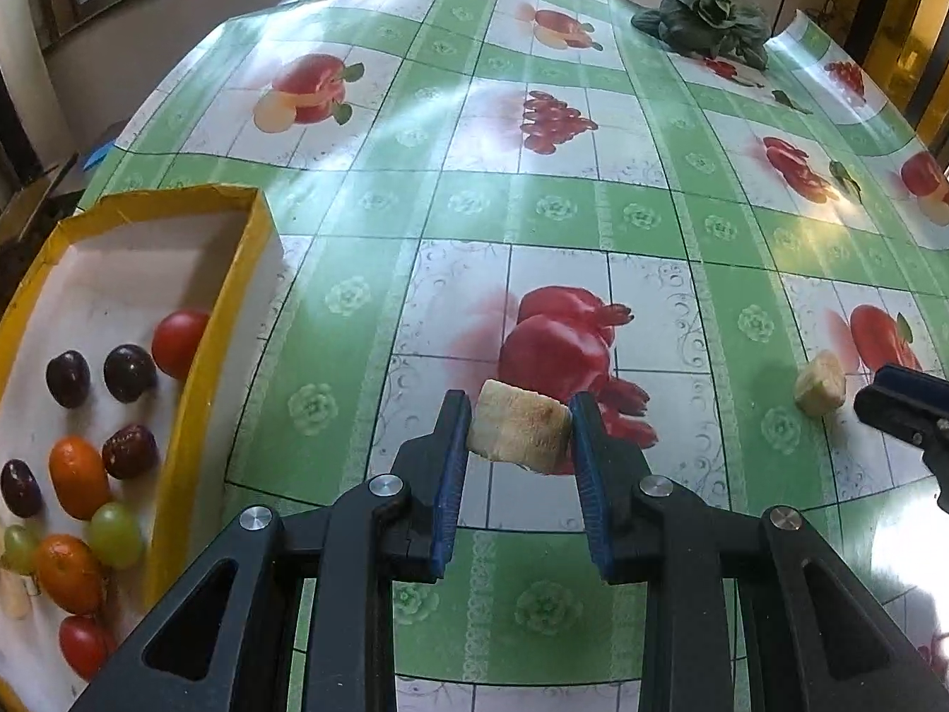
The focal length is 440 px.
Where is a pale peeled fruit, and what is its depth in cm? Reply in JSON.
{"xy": [516, 425], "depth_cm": 10.3}
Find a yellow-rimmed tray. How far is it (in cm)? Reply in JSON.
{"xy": [143, 257], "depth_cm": 18.9}
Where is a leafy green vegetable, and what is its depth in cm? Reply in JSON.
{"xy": [701, 20], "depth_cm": 40.6}
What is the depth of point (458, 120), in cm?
29.2
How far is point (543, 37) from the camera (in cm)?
39.3
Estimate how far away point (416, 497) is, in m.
0.075
